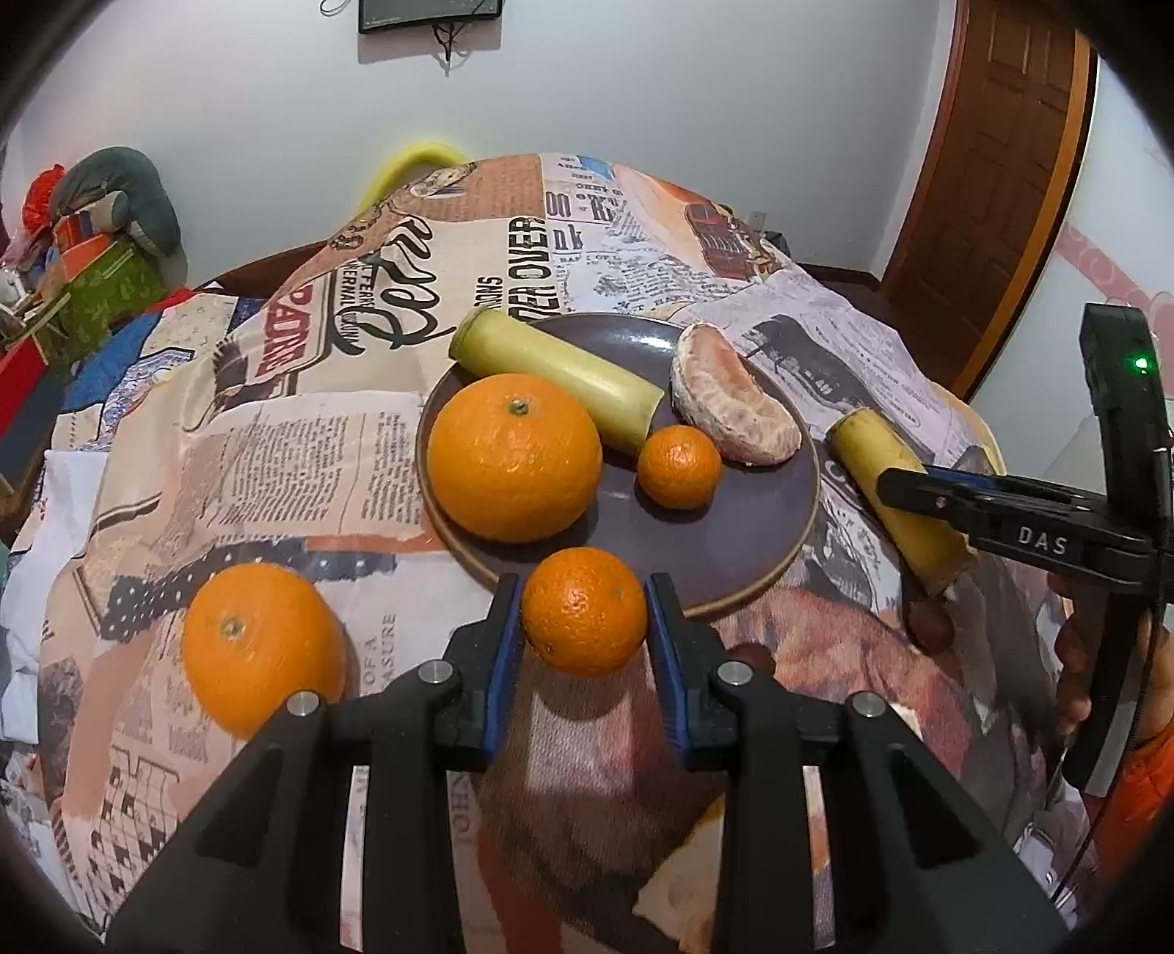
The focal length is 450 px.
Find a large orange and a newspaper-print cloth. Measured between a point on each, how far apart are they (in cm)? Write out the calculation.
Large orange: at (515, 452), depth ≈ 14.8 cm
Newspaper-print cloth: at (271, 448), depth ≈ 18.8 cm
Gap across the image ≈ 13.7 cm
Depth gap = 18.8 - 14.8 = 4.0 cm
Straight-line distance = √(gap across the image² + depth gap²) = √(13.7² + 4.0²) = 14.3 cm
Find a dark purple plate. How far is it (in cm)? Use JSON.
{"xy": [727, 551], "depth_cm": 18.1}
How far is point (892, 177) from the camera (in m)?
1.422
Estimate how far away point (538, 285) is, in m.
0.382
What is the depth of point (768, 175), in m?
1.378
